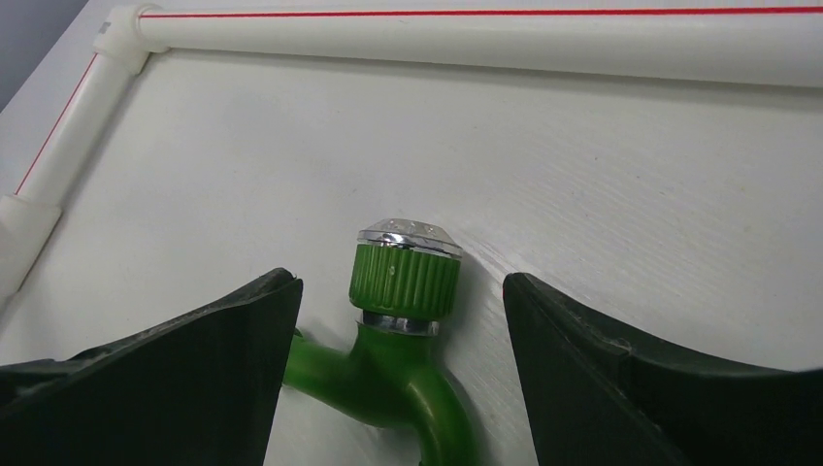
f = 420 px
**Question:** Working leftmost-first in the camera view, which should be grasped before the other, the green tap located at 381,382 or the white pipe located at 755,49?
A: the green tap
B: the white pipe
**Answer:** A: the green tap

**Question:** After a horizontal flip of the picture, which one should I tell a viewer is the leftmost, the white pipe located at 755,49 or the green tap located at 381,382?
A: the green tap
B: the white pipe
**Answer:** B: the white pipe

